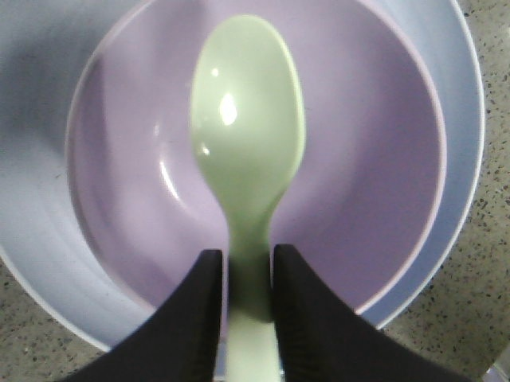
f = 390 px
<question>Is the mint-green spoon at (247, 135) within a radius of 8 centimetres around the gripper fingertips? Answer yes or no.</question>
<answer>Yes</answer>
